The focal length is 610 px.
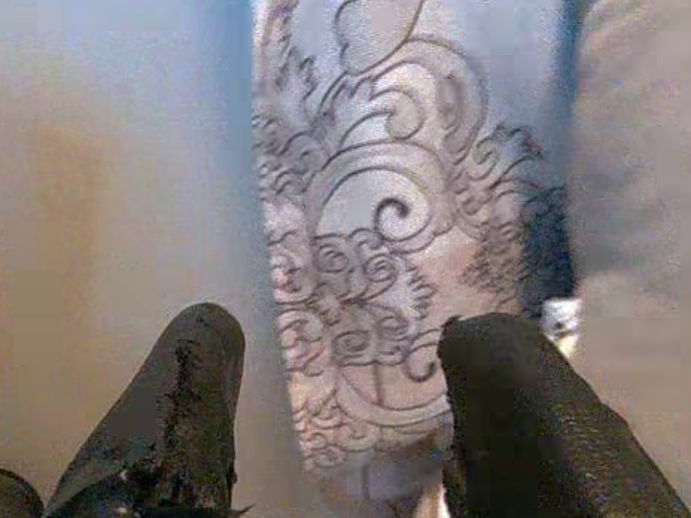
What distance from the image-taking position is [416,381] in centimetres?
32.7

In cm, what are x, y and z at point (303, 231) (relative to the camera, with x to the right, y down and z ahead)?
(-2.3, -1.4, 31.3)

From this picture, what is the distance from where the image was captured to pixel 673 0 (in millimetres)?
236

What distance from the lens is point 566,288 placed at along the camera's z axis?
0.993ft

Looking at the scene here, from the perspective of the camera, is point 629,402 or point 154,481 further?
point 629,402

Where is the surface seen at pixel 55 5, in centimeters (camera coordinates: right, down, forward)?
(-19.1, -16.8, 39.1)

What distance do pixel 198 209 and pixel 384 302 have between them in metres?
0.22

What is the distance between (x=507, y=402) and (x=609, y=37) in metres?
0.21

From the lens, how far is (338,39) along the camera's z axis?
0.28 metres

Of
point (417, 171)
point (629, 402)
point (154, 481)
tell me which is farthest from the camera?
point (417, 171)

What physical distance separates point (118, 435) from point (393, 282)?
249mm

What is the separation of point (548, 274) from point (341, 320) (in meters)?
0.11

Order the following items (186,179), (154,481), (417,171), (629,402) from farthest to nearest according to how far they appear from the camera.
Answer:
(186,179)
(417,171)
(629,402)
(154,481)

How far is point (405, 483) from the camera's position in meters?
0.42

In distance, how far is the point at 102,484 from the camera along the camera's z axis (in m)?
0.06

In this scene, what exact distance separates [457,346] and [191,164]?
392mm

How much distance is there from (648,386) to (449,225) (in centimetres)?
11.2

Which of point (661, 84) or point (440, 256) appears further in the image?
point (440, 256)

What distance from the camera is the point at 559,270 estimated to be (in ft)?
0.99

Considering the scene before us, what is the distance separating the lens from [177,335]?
84 mm

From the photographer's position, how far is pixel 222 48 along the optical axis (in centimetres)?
40.4

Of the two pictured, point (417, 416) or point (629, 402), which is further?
point (417, 416)

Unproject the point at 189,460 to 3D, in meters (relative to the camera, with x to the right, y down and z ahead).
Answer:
(-0.017, 0.023, 0.066)
